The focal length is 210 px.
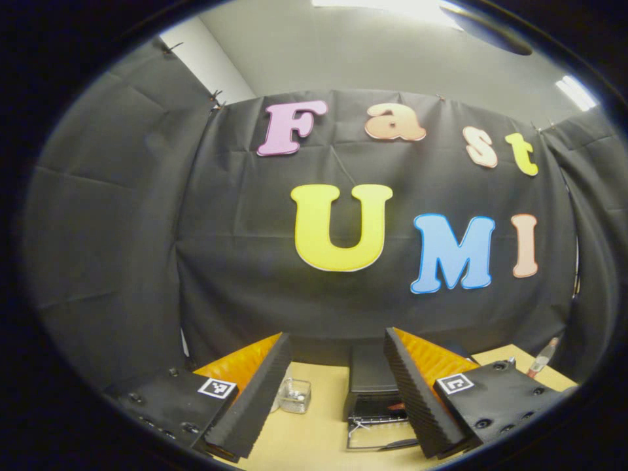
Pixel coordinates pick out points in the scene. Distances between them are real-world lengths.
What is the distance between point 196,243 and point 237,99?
6.694 feet

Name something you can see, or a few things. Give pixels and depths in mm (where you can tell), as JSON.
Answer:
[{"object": "small clear glass container", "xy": [295, 396]}, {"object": "oven", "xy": [370, 376], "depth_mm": 366}, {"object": "wooden table", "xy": [318, 438]}]

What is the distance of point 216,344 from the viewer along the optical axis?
0.749 meters

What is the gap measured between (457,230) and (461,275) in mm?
187

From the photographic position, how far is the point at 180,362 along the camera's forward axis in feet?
1.948

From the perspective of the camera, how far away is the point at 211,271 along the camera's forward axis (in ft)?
2.387

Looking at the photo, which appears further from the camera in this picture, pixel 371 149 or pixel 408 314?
pixel 371 149

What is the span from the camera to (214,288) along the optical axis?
725mm

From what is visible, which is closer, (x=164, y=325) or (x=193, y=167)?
(x=164, y=325)

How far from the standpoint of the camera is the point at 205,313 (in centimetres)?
74.1

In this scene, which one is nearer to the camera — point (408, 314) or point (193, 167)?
point (408, 314)

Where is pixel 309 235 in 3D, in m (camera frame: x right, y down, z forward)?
(-0.017, -0.001, 0.700)

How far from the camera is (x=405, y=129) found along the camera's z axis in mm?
707

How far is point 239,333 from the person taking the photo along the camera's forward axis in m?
0.723

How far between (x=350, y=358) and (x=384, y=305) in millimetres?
243

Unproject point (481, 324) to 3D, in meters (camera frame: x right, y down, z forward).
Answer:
(0.651, 0.397, 0.552)

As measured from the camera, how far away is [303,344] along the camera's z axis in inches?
26.48

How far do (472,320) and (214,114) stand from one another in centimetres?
160.5
